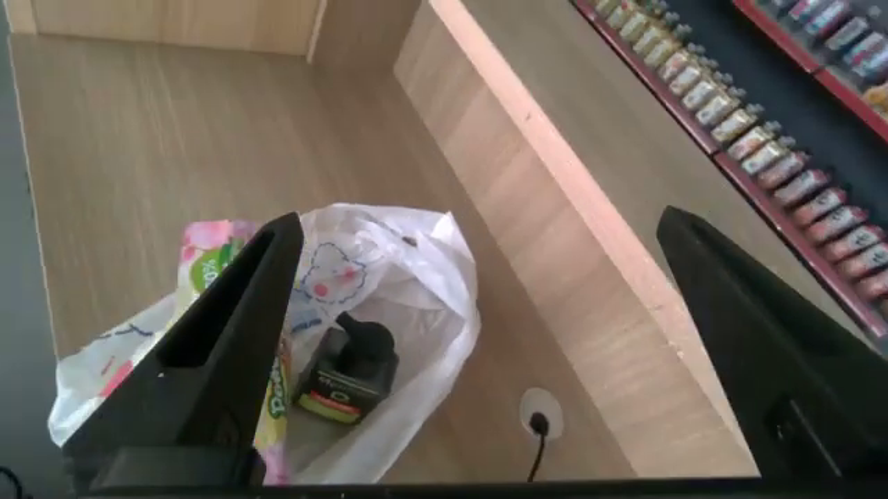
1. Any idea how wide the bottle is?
6.0 centimetres
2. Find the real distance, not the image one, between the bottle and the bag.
16.6 centimetres
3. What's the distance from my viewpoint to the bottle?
32.2 centimetres
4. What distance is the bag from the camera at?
47.7 centimetres
